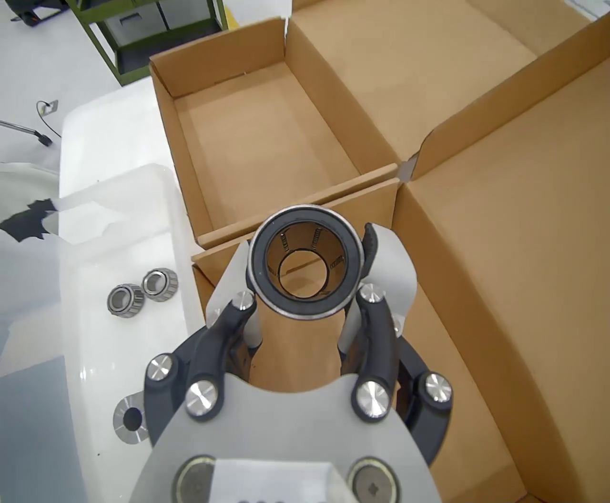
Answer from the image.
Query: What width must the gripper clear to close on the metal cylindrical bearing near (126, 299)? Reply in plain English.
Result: Around 1.5 in, I'd say.
